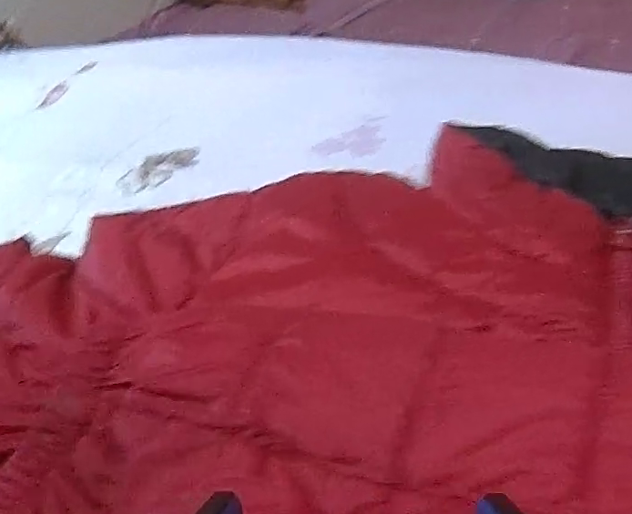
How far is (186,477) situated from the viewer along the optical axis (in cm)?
19.2

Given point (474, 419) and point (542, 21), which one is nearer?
point (474, 419)

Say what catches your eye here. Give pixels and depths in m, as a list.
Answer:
- pink-covered bed (589, 25): 1.337 m
- white flowered bedspread (198, 107): 0.464 m
- red quilted jacket (453, 371): 0.217 m

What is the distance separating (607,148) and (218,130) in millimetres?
239

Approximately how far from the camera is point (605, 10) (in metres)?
1.431

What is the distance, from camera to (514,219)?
274 mm

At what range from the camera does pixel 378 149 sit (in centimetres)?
38.8

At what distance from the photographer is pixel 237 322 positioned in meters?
0.246

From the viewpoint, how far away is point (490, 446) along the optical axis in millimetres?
191

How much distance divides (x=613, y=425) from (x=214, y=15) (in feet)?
5.100

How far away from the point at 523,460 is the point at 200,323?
4.94 inches

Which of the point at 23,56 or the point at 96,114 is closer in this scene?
the point at 96,114

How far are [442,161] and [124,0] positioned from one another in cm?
141.7

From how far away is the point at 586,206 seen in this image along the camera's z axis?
286mm

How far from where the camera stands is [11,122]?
1.643ft

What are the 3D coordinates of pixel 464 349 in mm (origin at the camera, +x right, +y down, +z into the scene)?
(50, 31, 223)

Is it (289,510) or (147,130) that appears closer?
(289,510)

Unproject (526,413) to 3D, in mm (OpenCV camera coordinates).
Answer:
(65, 48, 200)
